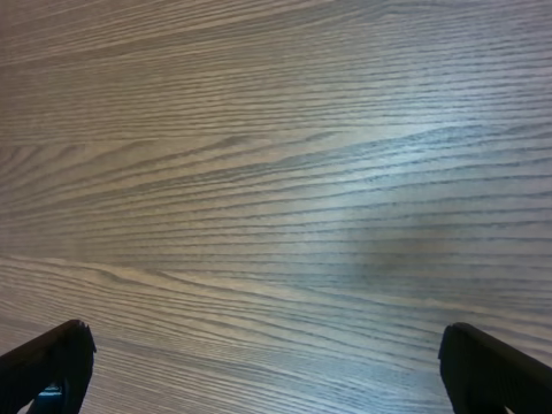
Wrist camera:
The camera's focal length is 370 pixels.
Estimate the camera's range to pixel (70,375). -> 84 mm
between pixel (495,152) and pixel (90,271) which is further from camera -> pixel (90,271)
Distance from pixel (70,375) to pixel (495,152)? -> 261 mm
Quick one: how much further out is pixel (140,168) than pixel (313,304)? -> 51 mm
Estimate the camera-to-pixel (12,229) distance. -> 404 mm
